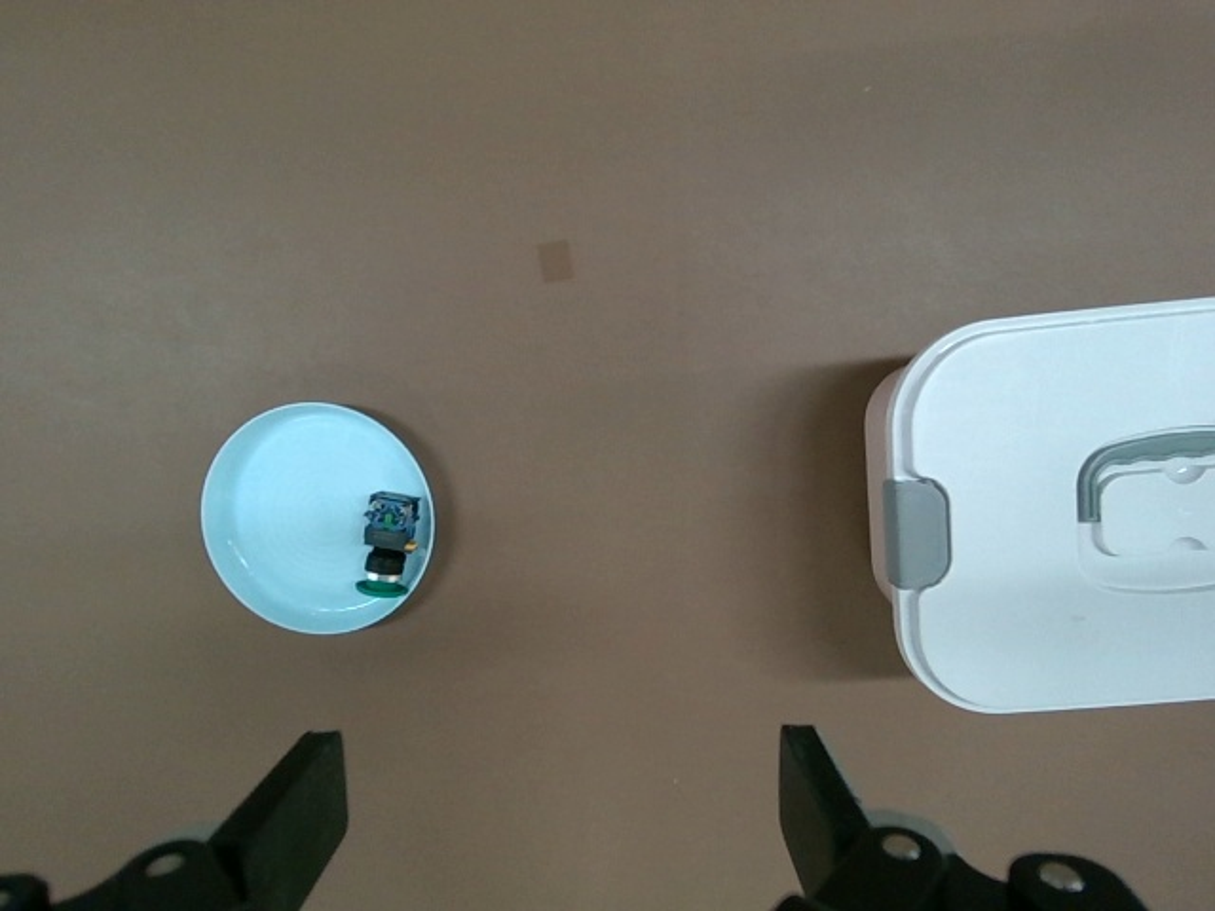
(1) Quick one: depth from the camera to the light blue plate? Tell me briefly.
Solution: 587 mm.
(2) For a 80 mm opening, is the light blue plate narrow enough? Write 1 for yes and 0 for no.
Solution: 0
